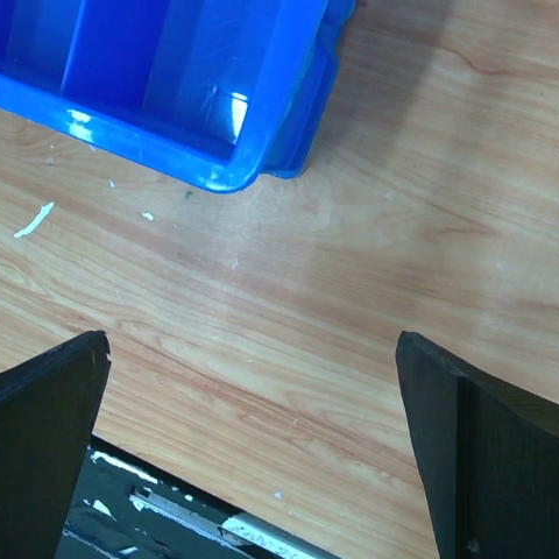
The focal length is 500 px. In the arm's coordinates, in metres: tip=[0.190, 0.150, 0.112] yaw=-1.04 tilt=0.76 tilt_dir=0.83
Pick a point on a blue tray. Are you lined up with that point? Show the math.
Blue tray: at (183, 82)
Spot straight below the gripper: (313, 288)
Offset right in the image ≈ -0.062 m
Offset up in the image ≈ 0.098 m
Image right, in the arm's axes = (cos(yaw), sin(yaw)) = (cos(-1.04), sin(-1.04)) = (0.506, -0.862)
Image up, in the arm's axes = (-sin(yaw), cos(yaw)) = (0.862, 0.506)
Move = offset right × image right + offset up × image up = -0.062 × (0.506, -0.862) + 0.098 × (0.862, 0.506) = (0.053, 0.103) m
New position = tip + move = (0.190, 0.150) + (0.053, 0.103) = (0.243, 0.253) m
Length of the move = √(0.053² + 0.103²) = 0.116 m
Lined up (within 0.02 m)? 0.116 ≥ 0.02, so no
